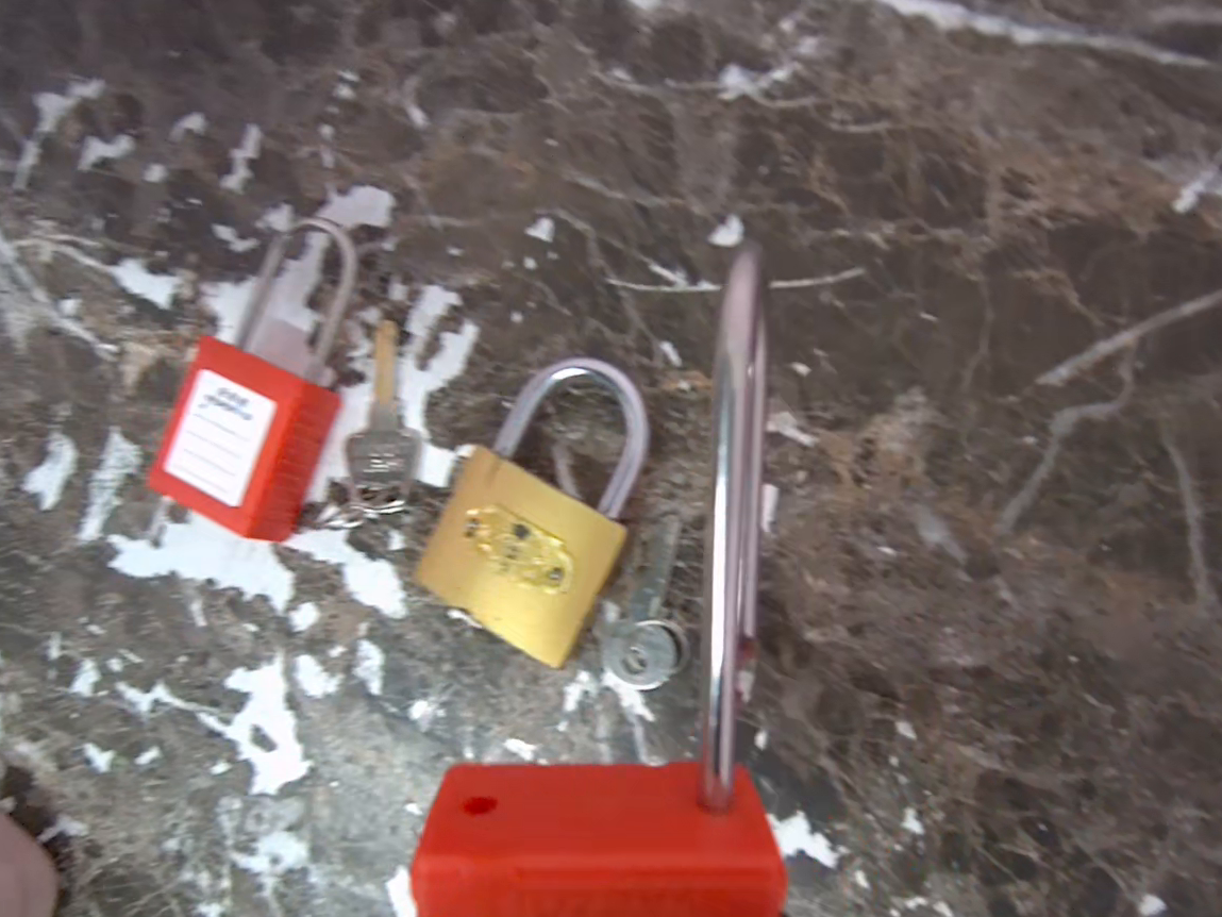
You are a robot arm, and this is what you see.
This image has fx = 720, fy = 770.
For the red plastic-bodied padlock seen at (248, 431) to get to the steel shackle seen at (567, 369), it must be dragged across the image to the right.
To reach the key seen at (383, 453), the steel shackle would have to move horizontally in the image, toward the left.
